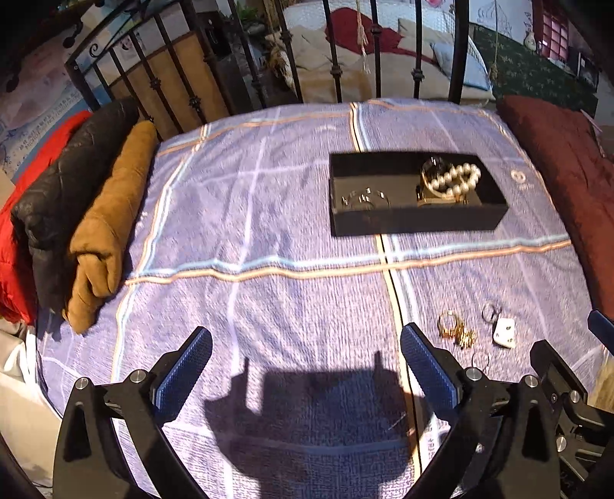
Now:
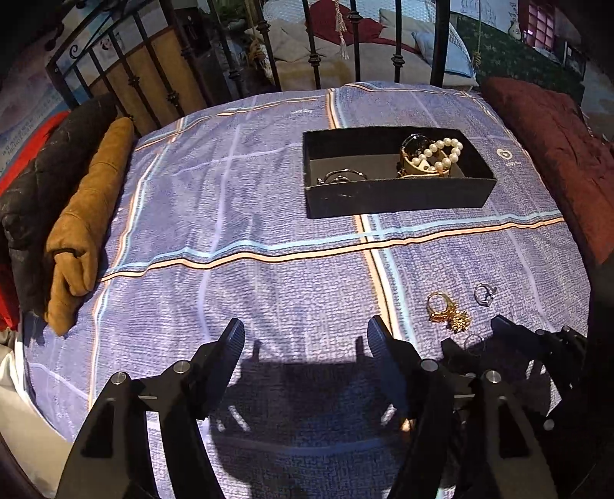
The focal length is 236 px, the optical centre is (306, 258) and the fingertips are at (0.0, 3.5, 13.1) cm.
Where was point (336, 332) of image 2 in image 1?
[356, 345]
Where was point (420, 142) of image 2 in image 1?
[439, 167]
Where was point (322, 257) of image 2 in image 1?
[345, 275]
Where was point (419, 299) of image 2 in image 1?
[431, 317]
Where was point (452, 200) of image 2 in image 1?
[466, 224]
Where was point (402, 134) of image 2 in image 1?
[422, 158]
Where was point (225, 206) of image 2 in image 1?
[253, 220]
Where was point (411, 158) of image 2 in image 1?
[430, 182]
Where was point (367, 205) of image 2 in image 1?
[387, 226]
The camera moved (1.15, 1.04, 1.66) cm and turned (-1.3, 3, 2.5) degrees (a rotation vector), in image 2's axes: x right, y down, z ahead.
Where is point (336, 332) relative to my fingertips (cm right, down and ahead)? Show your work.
Match in image 1: (356, 345)
Lens distortion: too large to triangulate
Depth by eye ≈ 16.2 cm
Right of the camera ≈ 2.1 cm
Down from the camera ≈ 5.3 cm
Offset = (right, down, depth) - fingertips = (2.1, 5.3, 16.2) - (0.0, 3.5, 13.1) = (2.1, 1.8, 3.1) cm
Would the fingertips close on that exact spot? no
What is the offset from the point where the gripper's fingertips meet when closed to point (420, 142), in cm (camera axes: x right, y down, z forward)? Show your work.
Match in image 1: (439, 167)
Lens distortion: too large to triangulate
Depth by eye ≈ 21.8 cm
Right of the camera ≈ 12.7 cm
Down from the camera ≈ -13.0 cm
Offset = (right, down, depth) - fingertips = (12.7, -13.0, 21.8) - (0.0, 3.5, 13.1) = (12.7, -16.5, 8.7) cm
Would the fingertips close on that exact spot? no
